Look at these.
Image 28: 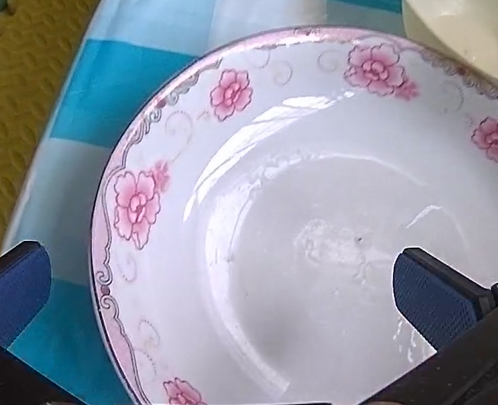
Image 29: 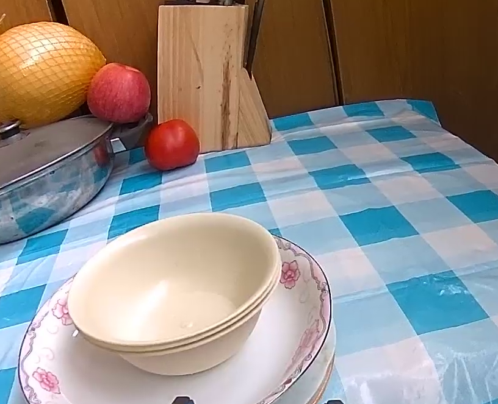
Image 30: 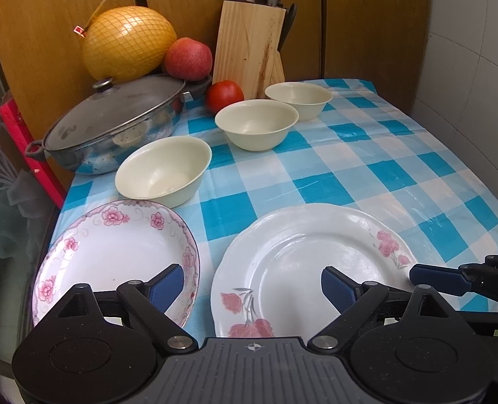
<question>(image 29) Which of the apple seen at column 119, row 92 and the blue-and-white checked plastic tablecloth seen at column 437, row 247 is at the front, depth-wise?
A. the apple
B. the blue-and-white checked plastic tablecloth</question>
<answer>B. the blue-and-white checked plastic tablecloth</answer>
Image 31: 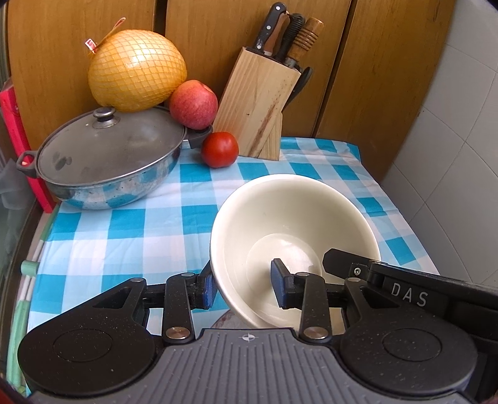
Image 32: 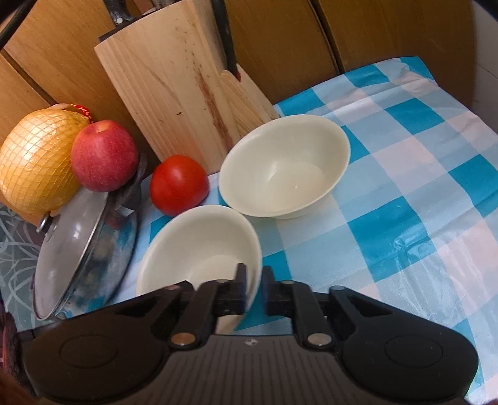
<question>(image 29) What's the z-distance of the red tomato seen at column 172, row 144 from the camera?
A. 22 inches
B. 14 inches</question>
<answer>A. 22 inches</answer>
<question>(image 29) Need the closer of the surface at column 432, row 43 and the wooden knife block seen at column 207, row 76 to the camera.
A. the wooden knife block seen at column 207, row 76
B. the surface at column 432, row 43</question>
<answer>A. the wooden knife block seen at column 207, row 76</answer>
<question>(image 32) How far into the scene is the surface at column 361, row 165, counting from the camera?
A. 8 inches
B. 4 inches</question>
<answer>A. 8 inches</answer>
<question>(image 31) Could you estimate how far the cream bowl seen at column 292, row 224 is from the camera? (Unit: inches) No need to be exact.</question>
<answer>7 inches</answer>
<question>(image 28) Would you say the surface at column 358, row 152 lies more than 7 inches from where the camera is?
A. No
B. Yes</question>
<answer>B. Yes</answer>
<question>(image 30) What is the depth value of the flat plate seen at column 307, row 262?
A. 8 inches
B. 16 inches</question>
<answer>A. 8 inches</answer>
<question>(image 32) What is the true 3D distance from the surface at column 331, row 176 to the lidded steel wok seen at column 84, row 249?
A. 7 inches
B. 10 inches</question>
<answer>B. 10 inches</answer>
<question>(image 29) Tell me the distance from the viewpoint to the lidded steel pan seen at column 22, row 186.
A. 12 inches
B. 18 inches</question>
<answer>B. 18 inches</answer>
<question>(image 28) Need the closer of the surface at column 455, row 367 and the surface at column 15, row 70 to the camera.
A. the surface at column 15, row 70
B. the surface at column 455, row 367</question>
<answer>B. the surface at column 455, row 367</answer>
